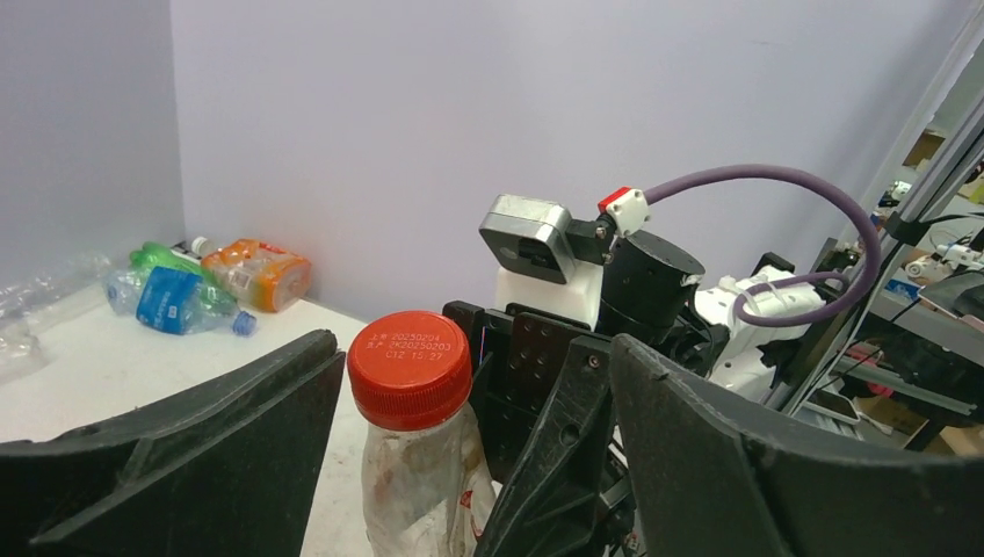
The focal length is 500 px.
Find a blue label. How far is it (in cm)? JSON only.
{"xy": [168, 289], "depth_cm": 70.8}
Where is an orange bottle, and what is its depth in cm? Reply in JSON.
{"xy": [265, 273], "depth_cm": 78.4}
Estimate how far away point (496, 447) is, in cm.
27.5
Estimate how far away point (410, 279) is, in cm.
84.5
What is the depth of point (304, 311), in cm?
82.6
